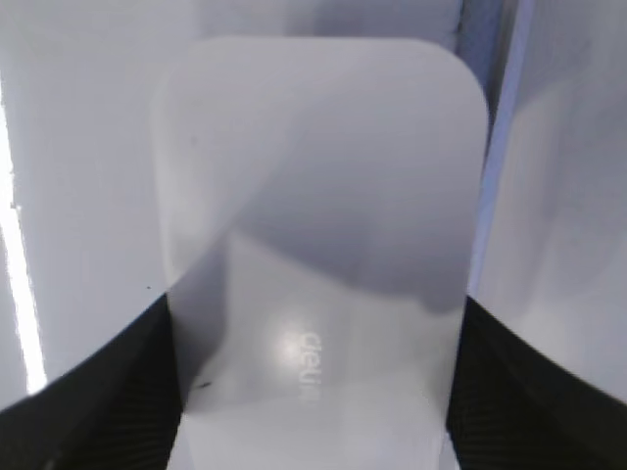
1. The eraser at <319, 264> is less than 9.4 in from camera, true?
yes
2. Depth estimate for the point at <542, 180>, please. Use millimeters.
I'd say 146 mm.
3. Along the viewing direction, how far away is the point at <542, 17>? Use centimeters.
The depth is 12.9 cm.
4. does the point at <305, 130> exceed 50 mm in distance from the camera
yes
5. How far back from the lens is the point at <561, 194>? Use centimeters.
I'd say 14.7 cm.
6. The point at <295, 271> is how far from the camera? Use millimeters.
It's about 100 mm away.
